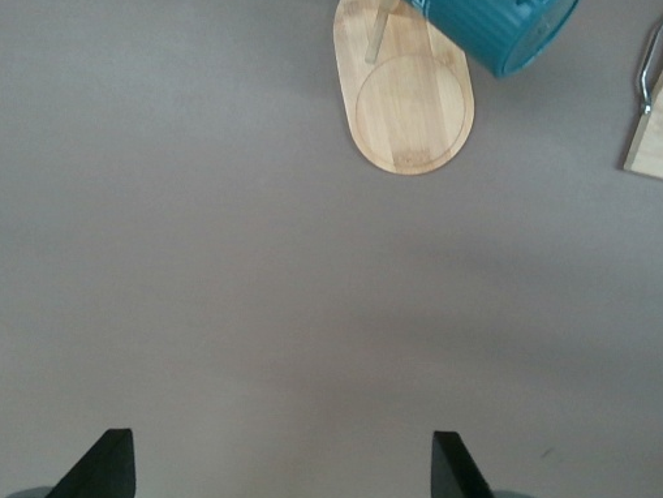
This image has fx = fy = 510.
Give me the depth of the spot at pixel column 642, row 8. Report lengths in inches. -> Around 21.8 in
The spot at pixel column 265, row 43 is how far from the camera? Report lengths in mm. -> Around 563 mm
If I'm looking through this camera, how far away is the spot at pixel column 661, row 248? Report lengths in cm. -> Around 59.8 cm
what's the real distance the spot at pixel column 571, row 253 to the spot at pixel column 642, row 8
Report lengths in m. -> Around 0.268 m
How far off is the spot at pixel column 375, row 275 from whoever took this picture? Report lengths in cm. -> Around 60.7 cm
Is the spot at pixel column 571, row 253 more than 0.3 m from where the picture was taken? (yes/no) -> Yes
